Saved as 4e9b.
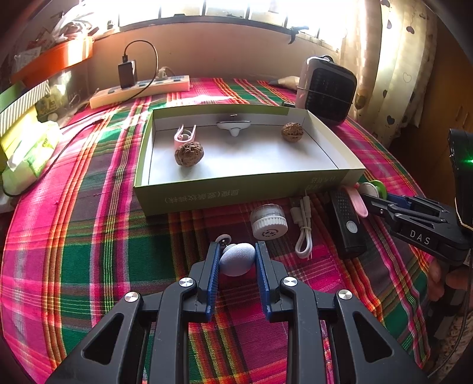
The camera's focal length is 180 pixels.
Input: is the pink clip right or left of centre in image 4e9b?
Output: Right.
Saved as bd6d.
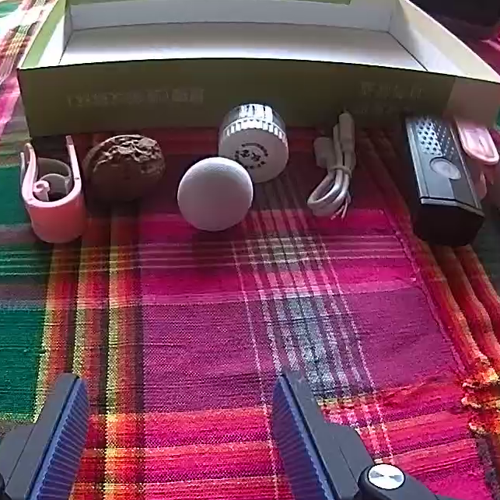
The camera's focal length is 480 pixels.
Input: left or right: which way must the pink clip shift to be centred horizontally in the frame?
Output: Right.
